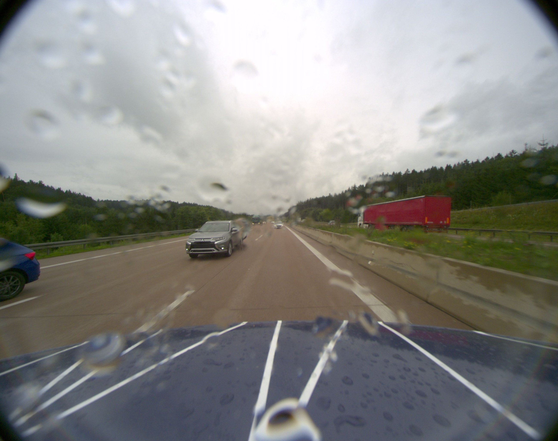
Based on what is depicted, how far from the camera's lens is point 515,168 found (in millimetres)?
31047

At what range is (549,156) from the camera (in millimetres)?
27188

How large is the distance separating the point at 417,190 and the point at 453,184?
392 inches

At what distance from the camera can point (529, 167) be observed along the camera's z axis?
29596 mm

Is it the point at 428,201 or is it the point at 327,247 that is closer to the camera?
the point at 327,247

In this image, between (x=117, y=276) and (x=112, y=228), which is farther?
(x=112, y=228)

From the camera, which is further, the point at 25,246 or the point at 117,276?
the point at 117,276

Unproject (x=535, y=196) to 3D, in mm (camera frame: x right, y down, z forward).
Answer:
(36110, -3633, 27679)

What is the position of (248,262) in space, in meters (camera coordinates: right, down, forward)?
(-1.29, 1.63, 8.05)

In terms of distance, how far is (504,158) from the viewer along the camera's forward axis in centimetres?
3937

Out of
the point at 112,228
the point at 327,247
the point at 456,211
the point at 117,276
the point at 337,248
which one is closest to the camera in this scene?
the point at 117,276

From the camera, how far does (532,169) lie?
2862 centimetres

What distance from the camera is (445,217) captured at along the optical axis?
17102 millimetres

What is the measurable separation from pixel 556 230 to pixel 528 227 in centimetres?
216

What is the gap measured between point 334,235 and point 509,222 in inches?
1046

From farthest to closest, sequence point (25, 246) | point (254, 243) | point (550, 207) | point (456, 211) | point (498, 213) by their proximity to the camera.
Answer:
point (498, 213) > point (550, 207) > point (456, 211) > point (254, 243) > point (25, 246)

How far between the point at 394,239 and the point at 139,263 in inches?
422

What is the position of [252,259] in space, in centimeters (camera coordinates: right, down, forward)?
(-123, 162, 870)

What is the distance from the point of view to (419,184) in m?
51.9

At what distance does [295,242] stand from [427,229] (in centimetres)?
1360

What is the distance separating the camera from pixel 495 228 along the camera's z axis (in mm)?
23081

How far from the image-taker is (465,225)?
17181mm

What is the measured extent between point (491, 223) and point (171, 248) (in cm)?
3552
